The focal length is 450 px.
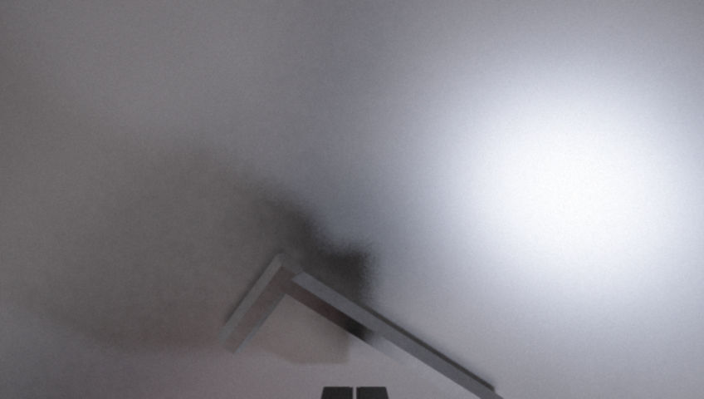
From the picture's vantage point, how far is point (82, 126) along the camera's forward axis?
4.85 inches

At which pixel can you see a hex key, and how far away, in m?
(346, 317), 0.133 m

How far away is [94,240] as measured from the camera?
134 millimetres

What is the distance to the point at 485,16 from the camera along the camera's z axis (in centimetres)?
11.4

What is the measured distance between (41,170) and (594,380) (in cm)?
18.3

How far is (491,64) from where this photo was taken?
117 mm

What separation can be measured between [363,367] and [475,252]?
5.3 cm

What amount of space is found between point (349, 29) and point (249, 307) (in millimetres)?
82

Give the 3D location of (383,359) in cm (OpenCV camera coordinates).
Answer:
(1.0, 5.2, 14.7)

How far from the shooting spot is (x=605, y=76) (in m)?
0.118

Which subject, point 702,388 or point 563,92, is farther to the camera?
point 702,388

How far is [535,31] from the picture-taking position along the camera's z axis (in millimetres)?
115

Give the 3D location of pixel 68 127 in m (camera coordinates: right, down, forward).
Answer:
(-0.077, -0.020, 0.123)

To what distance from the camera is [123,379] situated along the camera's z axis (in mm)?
150

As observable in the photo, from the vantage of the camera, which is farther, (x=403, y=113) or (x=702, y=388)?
(x=702, y=388)

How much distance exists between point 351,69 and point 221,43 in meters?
0.034

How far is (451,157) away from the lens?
0.125 meters
